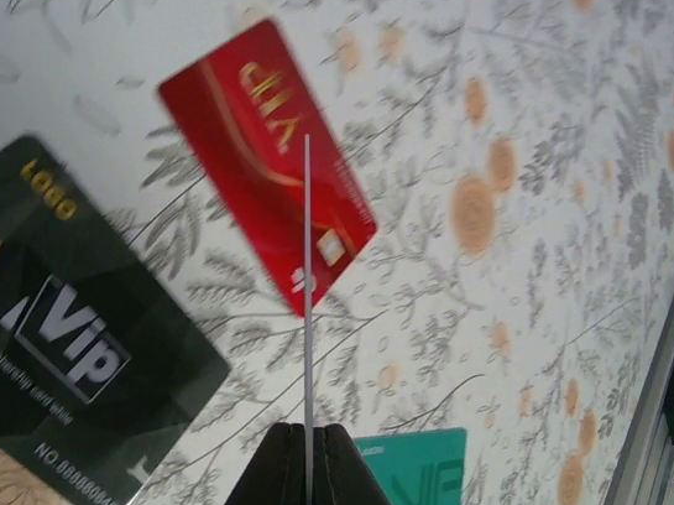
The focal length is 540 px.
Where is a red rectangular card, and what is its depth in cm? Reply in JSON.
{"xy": [240, 102], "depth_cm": 16.4}
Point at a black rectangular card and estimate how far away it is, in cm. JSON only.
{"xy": [0, 293], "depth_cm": 11.9}
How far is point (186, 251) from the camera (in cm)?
15.1
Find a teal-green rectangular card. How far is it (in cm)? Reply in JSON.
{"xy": [414, 461], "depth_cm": 22.3}
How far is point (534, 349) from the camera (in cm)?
30.3
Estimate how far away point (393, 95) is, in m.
0.22
